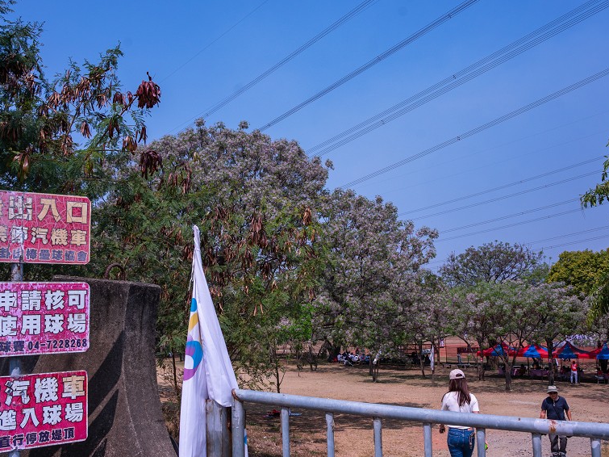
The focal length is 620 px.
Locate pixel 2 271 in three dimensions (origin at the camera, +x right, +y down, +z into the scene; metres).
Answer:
(-3.88, 0.56, 8.00)

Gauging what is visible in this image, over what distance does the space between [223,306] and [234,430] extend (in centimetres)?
767

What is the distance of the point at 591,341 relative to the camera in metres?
26.8

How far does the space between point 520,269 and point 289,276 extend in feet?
153

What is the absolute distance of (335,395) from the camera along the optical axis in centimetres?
2313

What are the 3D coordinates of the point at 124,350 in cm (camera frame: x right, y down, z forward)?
(-183, 124, 632)

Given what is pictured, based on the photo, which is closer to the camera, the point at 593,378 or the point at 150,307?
the point at 150,307

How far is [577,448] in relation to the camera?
43.1 feet

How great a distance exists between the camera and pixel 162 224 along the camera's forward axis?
9.95 meters

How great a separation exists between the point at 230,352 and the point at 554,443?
624 centimetres

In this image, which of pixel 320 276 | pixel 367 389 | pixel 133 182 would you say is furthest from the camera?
pixel 367 389

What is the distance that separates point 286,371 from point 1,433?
3218 centimetres

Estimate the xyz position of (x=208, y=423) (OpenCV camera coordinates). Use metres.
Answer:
(-0.66, 1.35, 4.29)

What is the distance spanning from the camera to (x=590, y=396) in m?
24.7

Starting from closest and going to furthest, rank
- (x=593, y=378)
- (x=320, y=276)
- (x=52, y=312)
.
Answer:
(x=52, y=312) < (x=320, y=276) < (x=593, y=378)

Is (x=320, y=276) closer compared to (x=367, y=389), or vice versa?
(x=320, y=276)

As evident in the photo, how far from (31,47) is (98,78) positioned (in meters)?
1.03

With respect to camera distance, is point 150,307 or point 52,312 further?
point 150,307

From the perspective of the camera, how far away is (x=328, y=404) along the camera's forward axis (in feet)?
11.4

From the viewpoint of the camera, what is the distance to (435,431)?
1517cm

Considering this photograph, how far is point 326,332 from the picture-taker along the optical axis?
20.9 meters

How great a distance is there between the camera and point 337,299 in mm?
20346

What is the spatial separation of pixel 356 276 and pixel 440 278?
8805mm
